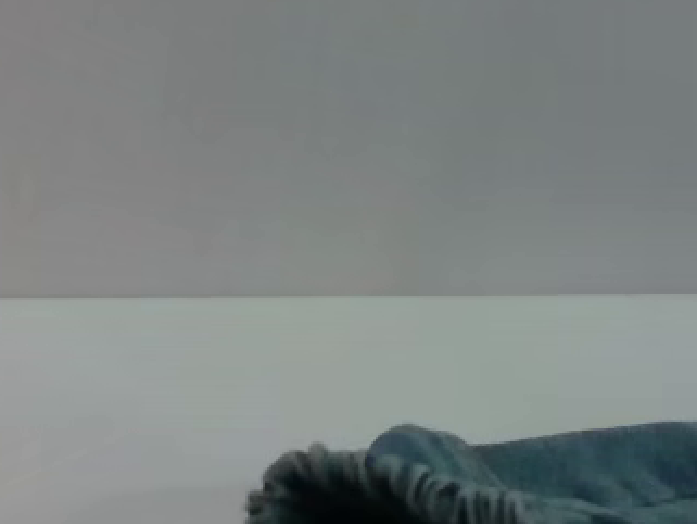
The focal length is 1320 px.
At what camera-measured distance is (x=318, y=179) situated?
435mm

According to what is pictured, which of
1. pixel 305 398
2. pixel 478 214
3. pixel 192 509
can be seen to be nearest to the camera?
pixel 192 509

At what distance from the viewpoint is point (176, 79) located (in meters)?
0.382

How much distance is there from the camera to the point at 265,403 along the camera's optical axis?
1.303ft

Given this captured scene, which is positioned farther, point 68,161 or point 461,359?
point 461,359

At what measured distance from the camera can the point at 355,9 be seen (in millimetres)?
406

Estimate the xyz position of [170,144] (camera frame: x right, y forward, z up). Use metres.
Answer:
(-0.053, 0.394, 0.035)

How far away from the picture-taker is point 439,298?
0.507 metres

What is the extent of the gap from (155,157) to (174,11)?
0.152 ft

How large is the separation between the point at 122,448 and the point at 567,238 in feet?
0.777

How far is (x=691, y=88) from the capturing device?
520mm

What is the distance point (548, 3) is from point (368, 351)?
0.432 ft

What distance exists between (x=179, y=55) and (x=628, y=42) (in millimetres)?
184

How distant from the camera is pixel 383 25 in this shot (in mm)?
416

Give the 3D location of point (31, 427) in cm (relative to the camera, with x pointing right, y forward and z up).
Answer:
(-8.4, 34.6, -4.4)

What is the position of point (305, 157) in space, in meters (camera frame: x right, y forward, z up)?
(-0.014, 0.427, 0.034)

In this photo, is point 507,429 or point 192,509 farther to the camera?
point 507,429

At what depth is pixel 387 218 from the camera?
18.31 inches

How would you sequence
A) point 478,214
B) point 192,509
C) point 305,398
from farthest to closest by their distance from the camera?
point 478,214
point 305,398
point 192,509

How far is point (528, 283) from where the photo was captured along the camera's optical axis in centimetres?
53.1

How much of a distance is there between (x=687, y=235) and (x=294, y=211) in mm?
211

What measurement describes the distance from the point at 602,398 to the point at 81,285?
0.191 metres

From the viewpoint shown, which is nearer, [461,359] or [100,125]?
[100,125]
